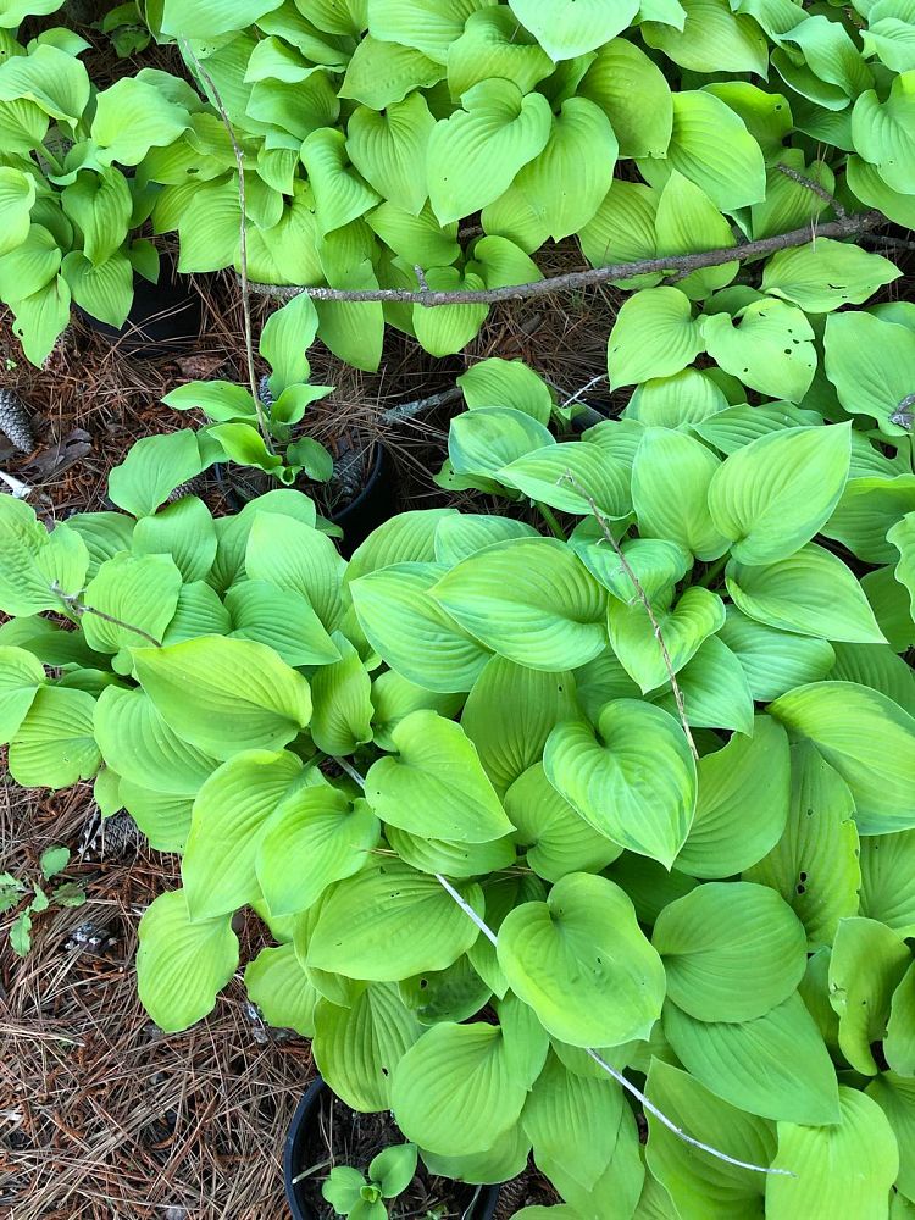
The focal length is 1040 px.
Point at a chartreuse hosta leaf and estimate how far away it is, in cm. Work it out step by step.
Position in the image: (815, 849)
Edges: (808, 742), (818, 947)
Span in pixels = sqrt((818 - 808)**2 + (947 - 742)**2) = 205 px
Real span ~ 15.7 cm
Depth = focal length * real span / span in pixels = 1040 * 15.7 / 205 = 79.6 cm
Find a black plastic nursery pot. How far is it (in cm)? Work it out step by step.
Position in the image: (345, 514)
Edges: (223, 487), (394, 504)
Span in pixels = sqrt((394 - 223)**2 + (504 - 487)**2) = 172 px
Real span ~ 19.3 cm
Depth = focal length * real span / span in pixels = 1040 * 19.3 / 172 = 116.7 cm
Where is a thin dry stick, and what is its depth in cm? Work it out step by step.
Position in the image: (591, 275)
Edges: (259, 294), (883, 221)
Span in pixels = sqrt((883 - 259)**2 + (294 - 221)**2) = 628 px
Real span ~ 62.9 cm
Depth = focal length * real span / span in pixels = 1040 * 62.9 / 628 = 104.2 cm
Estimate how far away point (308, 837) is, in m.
0.789
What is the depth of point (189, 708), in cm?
81.7
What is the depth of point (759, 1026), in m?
0.770
